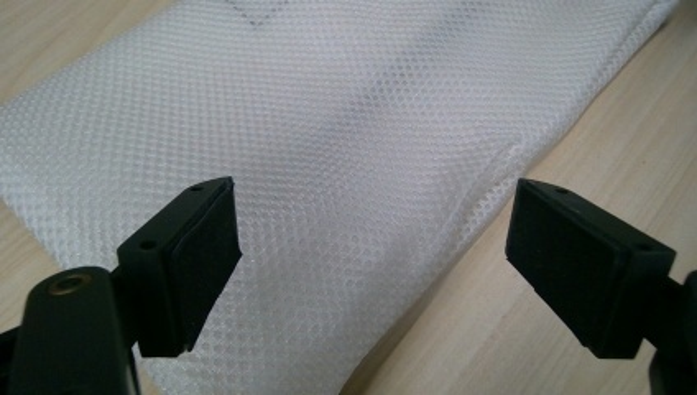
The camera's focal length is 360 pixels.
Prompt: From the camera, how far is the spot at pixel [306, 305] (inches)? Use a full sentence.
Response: The spot at pixel [306, 305] lies at roughly 6.0 inches from the camera.

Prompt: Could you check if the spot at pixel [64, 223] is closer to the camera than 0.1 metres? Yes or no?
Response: no

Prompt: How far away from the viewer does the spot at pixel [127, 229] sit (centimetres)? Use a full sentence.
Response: From where the picture was taken, the spot at pixel [127, 229] is about 16.4 centimetres away.

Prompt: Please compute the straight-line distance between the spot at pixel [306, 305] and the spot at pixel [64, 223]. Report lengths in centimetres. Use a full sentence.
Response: The distance separating the spot at pixel [306, 305] and the spot at pixel [64, 223] is roughly 12.0 centimetres.

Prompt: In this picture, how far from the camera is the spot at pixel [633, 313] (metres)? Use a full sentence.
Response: Relative to the camera, the spot at pixel [633, 313] sits at a depth of 0.070 metres.

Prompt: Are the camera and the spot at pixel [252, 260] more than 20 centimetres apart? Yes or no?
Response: no

